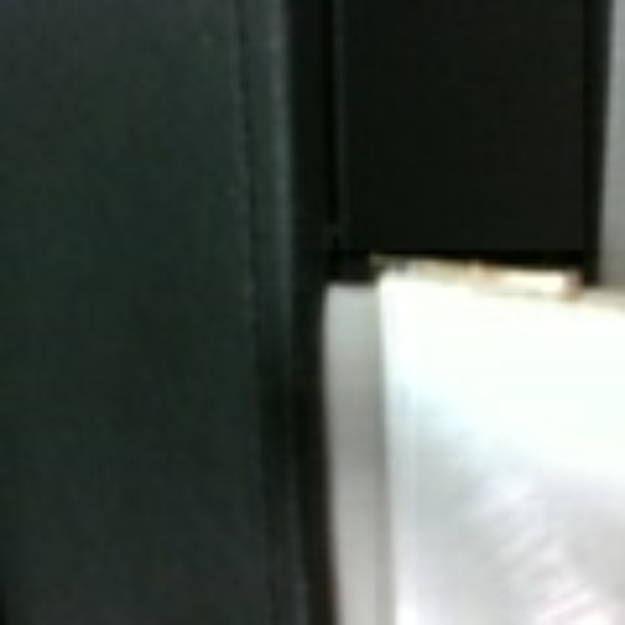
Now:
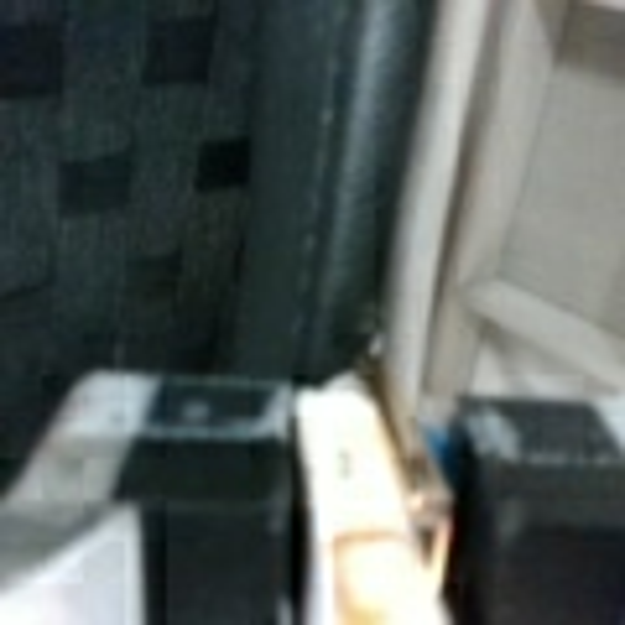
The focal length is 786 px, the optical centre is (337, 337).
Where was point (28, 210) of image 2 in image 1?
out of view
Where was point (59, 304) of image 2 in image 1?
out of view
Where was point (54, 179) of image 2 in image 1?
out of view
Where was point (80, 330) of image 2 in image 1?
out of view
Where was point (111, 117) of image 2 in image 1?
out of view
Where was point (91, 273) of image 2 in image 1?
out of view
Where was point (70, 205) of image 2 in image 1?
out of view
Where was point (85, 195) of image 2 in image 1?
out of view
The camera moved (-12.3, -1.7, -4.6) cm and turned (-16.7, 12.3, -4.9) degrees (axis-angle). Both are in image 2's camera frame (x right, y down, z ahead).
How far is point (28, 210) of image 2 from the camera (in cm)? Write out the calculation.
In image 1: out of view, so can't triangulate
Depth ≈ 34.8 cm
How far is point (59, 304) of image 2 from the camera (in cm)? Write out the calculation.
In image 1: out of view, so can't triangulate
Depth ≈ 39.1 cm
